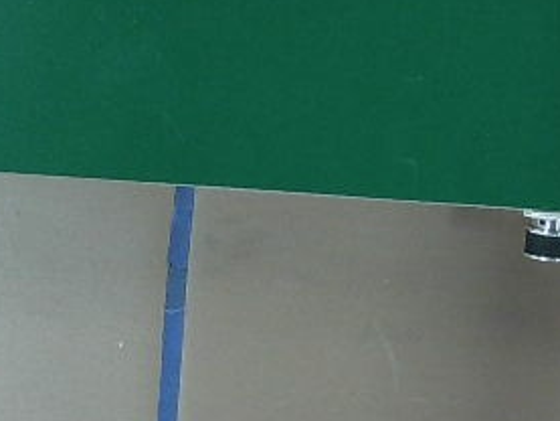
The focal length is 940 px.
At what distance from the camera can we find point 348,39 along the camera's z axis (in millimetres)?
390

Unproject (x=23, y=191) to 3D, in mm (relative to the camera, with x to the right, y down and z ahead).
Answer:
(-127, -10, 463)

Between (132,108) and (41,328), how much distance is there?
0.479 feet

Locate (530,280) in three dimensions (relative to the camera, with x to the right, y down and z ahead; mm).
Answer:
(128, 36, 486)

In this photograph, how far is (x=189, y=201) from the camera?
0.469 m

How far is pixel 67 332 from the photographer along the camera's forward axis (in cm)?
47.7

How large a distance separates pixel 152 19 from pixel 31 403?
21.5cm

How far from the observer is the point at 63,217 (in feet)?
1.532

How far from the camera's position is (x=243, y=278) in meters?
0.478

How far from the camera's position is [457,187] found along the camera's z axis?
40.2 centimetres

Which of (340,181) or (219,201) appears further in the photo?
(219,201)

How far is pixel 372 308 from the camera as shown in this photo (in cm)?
48.4

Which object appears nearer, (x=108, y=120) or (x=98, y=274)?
(x=108, y=120)

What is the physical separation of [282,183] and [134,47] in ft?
0.274

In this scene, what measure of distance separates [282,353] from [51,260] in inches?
4.95

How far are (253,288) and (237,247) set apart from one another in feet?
0.074

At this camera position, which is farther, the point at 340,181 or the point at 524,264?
the point at 524,264

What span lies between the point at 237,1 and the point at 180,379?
0.663 feet

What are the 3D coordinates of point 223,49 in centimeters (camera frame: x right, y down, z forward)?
(-2.4, -6.7, 38.8)

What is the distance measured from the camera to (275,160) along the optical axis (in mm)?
395

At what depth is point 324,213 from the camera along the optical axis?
1.556ft
